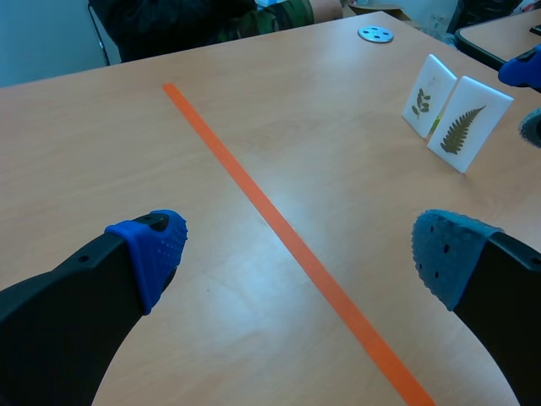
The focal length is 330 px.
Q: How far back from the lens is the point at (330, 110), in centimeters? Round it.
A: Depth: 49 cm.
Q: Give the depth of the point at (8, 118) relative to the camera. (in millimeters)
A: 434 mm or so.
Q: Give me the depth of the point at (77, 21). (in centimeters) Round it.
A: It's about 88 cm away.
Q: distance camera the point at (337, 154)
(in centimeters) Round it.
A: Depth: 43 cm.
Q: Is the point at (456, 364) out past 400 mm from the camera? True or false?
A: False
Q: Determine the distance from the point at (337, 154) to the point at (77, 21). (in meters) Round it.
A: Straight line: 0.87 m.
